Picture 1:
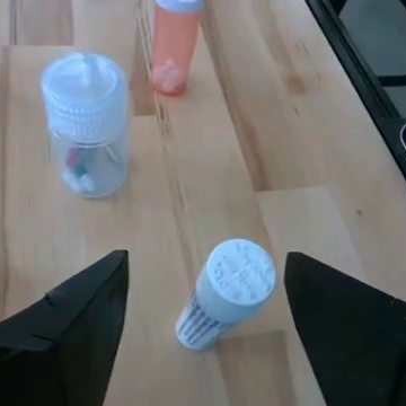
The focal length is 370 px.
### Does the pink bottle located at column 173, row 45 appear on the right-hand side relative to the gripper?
Nope

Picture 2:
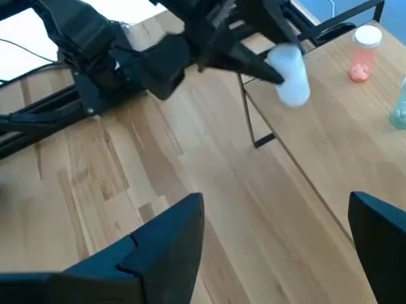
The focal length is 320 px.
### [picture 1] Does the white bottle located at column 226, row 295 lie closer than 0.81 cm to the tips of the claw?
Nope

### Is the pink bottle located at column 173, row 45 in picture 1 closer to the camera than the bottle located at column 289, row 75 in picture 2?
Yep

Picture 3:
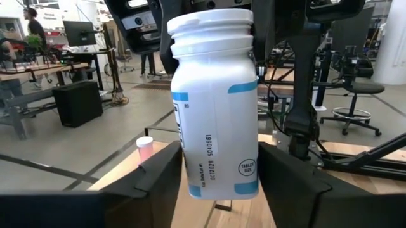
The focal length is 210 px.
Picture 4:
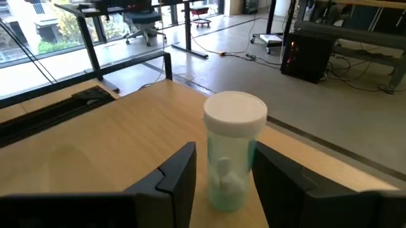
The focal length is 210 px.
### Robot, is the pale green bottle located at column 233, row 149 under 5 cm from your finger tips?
Yep

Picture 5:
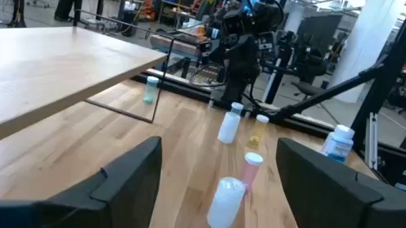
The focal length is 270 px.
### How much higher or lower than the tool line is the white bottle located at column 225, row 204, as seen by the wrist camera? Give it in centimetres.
16.2 cm down

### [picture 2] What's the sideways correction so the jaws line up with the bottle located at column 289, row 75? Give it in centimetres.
2.5 cm right

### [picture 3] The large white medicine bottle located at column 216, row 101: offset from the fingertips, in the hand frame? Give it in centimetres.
0.5 cm left, 3.2 cm up, 1.4 cm back

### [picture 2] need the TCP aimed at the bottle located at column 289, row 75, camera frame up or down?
Up

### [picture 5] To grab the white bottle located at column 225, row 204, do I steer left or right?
Right

